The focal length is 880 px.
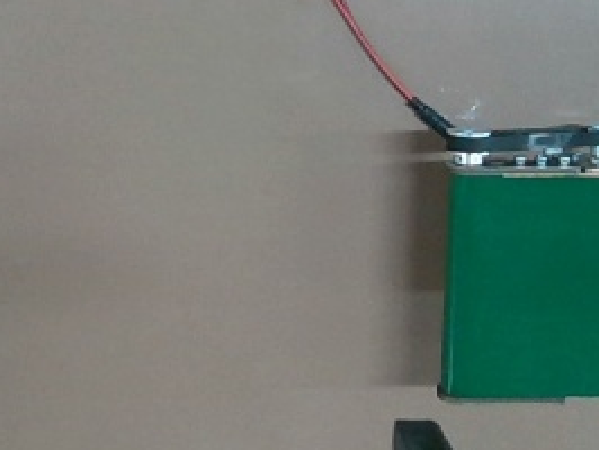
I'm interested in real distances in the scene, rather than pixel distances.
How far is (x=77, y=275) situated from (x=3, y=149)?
10.6 centimetres

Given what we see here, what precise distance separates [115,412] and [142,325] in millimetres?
71

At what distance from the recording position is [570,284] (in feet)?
1.953

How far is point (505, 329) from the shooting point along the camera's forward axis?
0.599 metres

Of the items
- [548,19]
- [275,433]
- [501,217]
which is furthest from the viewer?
[275,433]

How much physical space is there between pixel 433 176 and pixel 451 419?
18.6 centimetres

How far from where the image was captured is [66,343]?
2.092 ft

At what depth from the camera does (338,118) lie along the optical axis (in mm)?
620

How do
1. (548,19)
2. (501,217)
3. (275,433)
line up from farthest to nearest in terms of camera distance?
(275,433)
(548,19)
(501,217)

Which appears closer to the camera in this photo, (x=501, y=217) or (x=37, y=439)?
(x=501, y=217)

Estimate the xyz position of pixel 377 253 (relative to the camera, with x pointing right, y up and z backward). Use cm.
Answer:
(5.4, -1.9, -64.9)

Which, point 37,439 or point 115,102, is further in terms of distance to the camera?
point 37,439

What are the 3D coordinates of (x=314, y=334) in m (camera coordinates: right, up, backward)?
(0.009, -0.078, -0.659)

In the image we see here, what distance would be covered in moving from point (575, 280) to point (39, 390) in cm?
38.2

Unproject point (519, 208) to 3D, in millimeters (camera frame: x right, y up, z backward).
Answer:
(138, 13, -579)

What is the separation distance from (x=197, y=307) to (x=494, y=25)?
29.1cm

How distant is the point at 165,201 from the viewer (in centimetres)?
62.0

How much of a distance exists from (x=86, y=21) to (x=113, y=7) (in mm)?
21

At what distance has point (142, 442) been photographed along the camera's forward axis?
0.664 meters

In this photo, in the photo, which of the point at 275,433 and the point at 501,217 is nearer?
the point at 501,217

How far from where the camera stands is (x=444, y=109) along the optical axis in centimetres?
62.8

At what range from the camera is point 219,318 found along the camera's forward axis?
0.647m

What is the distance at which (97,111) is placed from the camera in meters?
0.598
